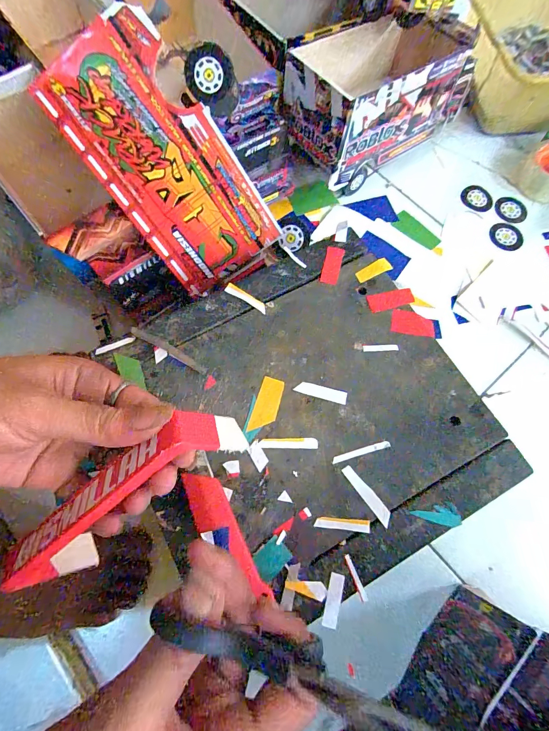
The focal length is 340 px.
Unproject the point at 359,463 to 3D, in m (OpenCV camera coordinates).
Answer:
(0.068, 0.079, 0.276)

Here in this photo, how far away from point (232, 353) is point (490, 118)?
28.37 inches

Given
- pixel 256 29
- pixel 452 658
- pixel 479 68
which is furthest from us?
pixel 479 68

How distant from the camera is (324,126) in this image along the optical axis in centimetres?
47.2

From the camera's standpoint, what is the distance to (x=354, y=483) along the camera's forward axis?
271 mm

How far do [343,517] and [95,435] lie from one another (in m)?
0.189

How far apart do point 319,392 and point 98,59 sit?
379mm

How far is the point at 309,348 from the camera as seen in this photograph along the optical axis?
1.015ft

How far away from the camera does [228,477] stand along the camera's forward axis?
27.1 cm

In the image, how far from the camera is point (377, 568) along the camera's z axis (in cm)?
25.2

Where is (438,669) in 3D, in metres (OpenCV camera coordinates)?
(0.165, 0.305, 0.344)

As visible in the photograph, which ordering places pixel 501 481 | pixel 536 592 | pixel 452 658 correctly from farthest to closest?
pixel 536 592 > pixel 452 658 > pixel 501 481

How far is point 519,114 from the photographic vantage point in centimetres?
61.9

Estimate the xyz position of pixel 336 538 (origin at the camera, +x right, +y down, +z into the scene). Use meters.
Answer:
(0.047, 0.130, 0.258)

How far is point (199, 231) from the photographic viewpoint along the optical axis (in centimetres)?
40.0

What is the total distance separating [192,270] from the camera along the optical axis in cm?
42.2

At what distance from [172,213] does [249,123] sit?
20.4 centimetres

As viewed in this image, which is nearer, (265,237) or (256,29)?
(265,237)

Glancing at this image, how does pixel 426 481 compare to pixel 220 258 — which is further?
pixel 220 258

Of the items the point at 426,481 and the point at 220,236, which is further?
the point at 220,236

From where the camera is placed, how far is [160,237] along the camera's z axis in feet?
1.320

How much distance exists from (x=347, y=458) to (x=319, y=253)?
19.6 cm

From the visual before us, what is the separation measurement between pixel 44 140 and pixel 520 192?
76.6cm
